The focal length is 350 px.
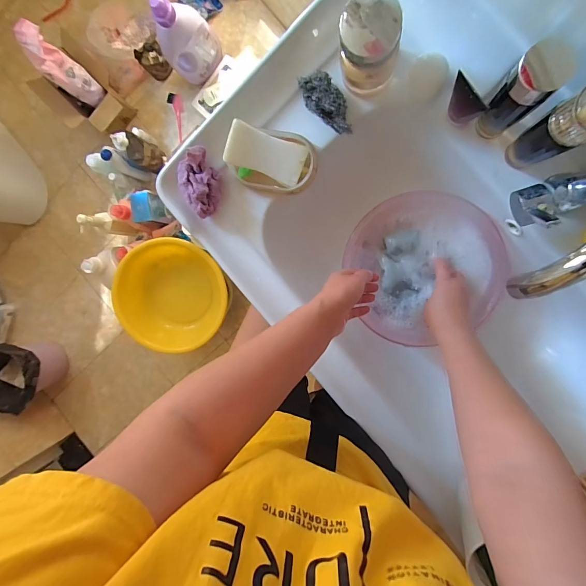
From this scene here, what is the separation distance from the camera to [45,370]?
143.7cm

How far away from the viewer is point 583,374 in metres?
0.503

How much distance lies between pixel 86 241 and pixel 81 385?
604mm

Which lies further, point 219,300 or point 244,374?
point 219,300

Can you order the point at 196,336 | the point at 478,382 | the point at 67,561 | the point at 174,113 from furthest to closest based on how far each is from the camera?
the point at 174,113, the point at 196,336, the point at 478,382, the point at 67,561

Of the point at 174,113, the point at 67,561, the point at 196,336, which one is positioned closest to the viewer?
the point at 67,561

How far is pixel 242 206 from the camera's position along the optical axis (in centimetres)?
54.7

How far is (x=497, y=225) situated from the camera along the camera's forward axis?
0.511m

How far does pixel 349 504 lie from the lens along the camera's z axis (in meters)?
0.261

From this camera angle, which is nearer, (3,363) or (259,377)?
(259,377)

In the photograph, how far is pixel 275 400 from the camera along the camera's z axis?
1.144 feet

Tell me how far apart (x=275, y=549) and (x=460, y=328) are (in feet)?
1.139

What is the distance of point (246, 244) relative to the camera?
21.52 inches

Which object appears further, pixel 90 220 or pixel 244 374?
pixel 90 220

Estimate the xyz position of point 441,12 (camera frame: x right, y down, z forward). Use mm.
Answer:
(179, -337, 419)

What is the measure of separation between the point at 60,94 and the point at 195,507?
4.582 feet

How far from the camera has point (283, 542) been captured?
217 millimetres

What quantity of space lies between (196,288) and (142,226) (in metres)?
0.283

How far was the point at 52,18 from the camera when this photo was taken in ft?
4.097

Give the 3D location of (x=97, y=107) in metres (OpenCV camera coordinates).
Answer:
(-0.652, -0.618, 1.160)

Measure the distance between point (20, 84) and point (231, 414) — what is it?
1.705 metres

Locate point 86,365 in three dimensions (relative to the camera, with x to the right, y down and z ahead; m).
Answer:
(-0.860, 0.303, 1.454)

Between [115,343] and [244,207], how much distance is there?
113.6 cm
